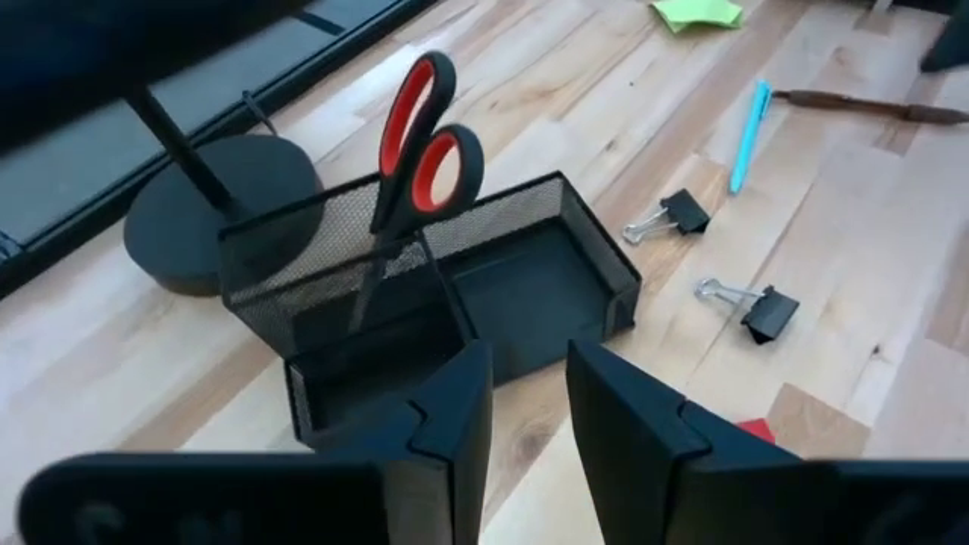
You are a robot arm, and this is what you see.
Operator: Fingertip proximity: the dark brown pen or the organizer at (512,277)?
Robot: organizer
